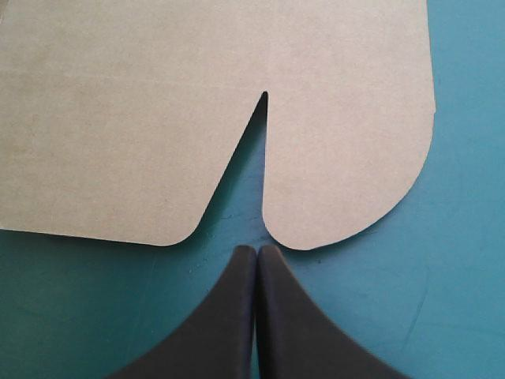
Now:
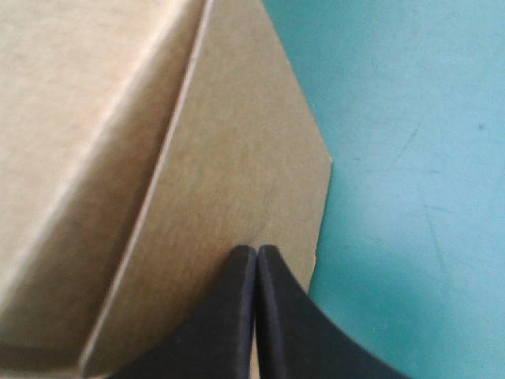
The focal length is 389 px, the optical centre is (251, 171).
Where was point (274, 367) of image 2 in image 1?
on the gripper
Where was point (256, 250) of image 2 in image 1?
on the gripper
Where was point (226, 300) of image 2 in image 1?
on the gripper
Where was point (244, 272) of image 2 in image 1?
on the gripper
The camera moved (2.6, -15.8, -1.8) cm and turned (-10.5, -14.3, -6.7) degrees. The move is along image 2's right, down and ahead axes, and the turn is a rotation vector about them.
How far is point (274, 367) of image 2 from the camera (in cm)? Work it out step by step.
In image 1: it moves with the camera, so can't triangulate
Estimated depth ≈ 6.4 cm
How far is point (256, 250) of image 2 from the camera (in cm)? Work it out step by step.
In image 1: it moves with the camera, so can't triangulate
Estimated depth ≈ 13.5 cm
